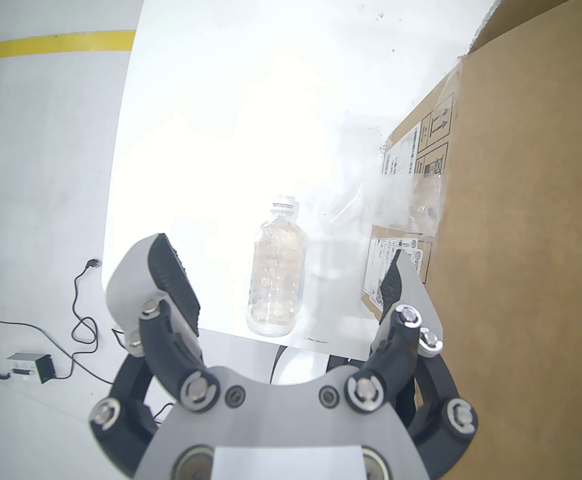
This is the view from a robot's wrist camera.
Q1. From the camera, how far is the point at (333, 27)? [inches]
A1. About 9.2 inches

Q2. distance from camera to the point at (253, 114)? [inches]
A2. About 10.0 inches

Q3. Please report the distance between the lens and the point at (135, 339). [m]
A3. About 0.076 metres

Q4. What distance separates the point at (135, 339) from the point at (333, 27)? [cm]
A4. About 33.3 centimetres

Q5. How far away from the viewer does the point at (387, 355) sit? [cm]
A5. About 6.9 centimetres

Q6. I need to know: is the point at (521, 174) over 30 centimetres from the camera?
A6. No

